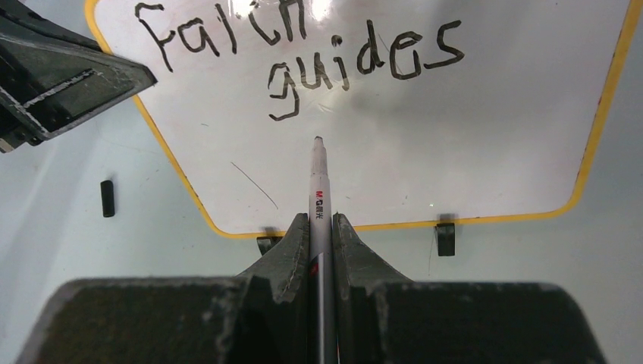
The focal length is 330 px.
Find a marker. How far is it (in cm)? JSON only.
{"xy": [320, 214], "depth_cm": 12.9}
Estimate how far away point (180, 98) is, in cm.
22.0
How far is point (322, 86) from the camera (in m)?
0.202
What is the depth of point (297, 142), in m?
0.229
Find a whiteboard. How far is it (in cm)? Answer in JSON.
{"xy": [447, 90], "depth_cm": 19.3}
